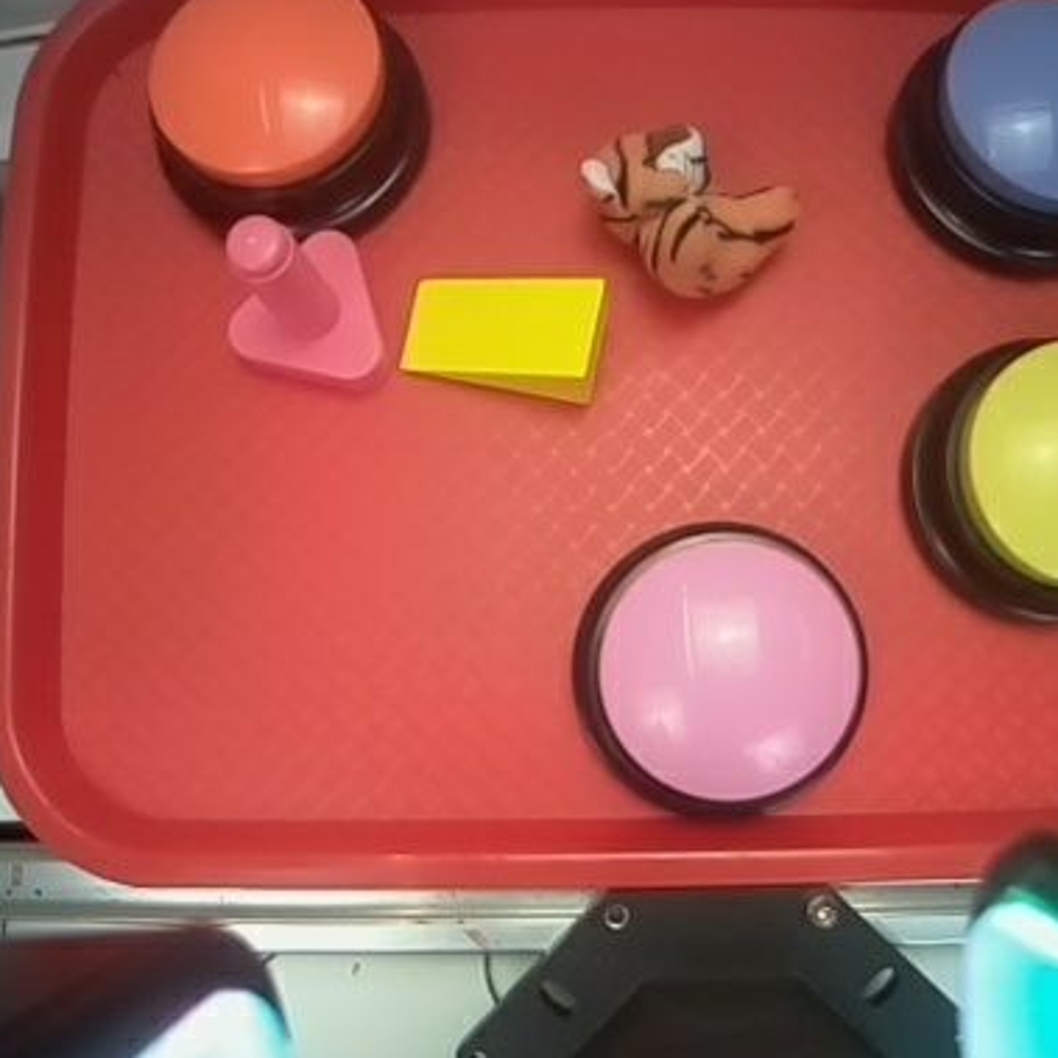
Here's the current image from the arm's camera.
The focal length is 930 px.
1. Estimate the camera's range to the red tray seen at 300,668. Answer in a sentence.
The camera sees the red tray seen at 300,668 at a depth of 28.4cm.
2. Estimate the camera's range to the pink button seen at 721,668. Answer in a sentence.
The camera sees the pink button seen at 721,668 at a depth of 25.0cm.
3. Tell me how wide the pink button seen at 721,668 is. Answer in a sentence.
The true width of the pink button seen at 721,668 is 8.0cm.
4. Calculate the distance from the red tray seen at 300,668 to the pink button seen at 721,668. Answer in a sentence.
Measured in 3D, the distance from the red tray seen at 300,668 to the pink button seen at 721,668 is 13.2cm.
